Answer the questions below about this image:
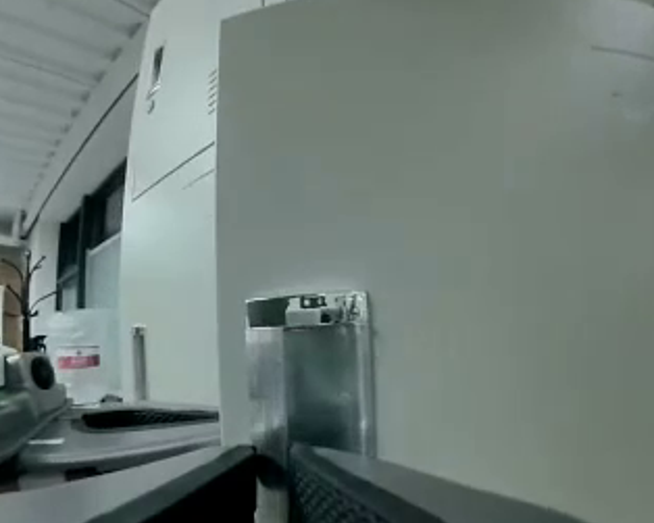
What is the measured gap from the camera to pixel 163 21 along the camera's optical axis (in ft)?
1.36

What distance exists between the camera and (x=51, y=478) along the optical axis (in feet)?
0.25

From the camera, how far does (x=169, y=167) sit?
1.115 ft

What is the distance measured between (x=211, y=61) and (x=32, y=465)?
401 millimetres

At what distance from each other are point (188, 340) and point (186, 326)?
0.01m

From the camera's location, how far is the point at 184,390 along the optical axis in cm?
27.5

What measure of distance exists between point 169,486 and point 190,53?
462 mm

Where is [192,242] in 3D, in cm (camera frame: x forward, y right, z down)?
(29.3, -13.2, -2.0)

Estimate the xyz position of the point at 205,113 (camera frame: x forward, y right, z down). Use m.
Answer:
(0.314, -0.128, -0.165)

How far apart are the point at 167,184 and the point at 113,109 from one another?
251.9 cm

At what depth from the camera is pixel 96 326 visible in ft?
3.77

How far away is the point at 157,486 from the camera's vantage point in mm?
61

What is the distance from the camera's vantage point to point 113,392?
1.15 m

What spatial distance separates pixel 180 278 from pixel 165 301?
3.7cm

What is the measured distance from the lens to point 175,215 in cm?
31.7

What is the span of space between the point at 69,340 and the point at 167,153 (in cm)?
123.6

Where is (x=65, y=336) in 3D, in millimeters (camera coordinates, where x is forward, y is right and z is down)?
(1041, -1113, 309)

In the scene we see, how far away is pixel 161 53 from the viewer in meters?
0.40
